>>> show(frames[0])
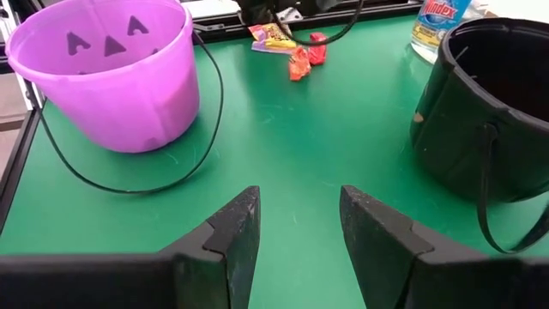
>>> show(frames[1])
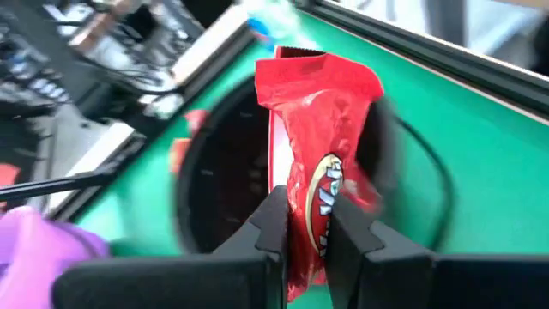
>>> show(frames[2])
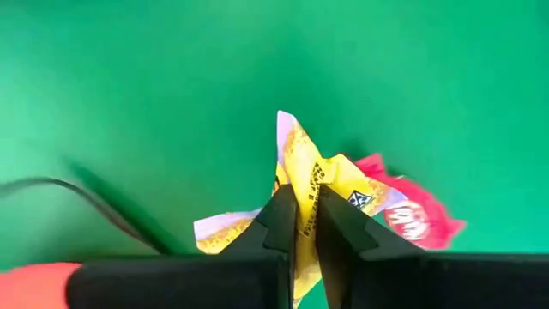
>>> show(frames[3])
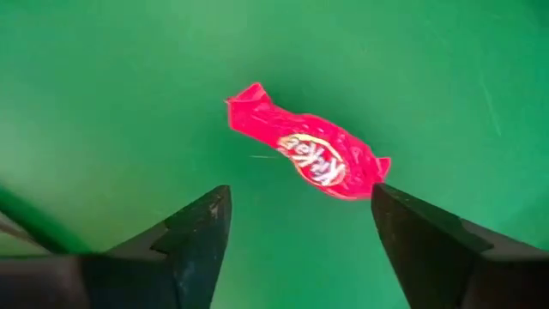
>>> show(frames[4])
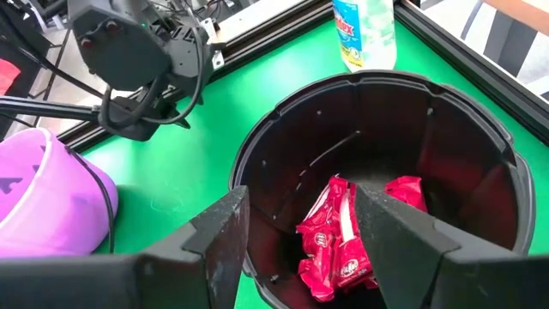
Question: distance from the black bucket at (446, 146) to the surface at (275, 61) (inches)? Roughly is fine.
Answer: approx. 13 in

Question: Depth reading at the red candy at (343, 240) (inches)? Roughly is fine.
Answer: approx. 10 in

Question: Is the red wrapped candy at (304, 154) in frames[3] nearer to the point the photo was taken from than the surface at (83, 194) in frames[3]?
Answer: yep

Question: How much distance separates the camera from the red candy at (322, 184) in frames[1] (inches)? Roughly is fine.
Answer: approx. 3 in

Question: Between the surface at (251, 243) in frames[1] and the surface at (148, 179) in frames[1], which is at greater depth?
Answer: the surface at (148, 179) in frames[1]

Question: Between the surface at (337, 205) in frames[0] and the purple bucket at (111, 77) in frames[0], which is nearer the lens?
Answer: the purple bucket at (111, 77) in frames[0]

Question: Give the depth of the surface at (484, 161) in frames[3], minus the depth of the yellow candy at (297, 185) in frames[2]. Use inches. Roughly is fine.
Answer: 2 in

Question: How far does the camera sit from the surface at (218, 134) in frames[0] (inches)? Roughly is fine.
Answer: approx. 15 in

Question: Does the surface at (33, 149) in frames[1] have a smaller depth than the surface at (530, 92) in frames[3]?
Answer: nope

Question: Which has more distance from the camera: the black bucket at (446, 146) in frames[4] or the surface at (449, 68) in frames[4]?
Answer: the surface at (449, 68) in frames[4]

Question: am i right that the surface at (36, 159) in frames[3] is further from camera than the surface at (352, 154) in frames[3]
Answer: yep

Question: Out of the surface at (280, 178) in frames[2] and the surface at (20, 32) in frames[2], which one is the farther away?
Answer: the surface at (20, 32) in frames[2]

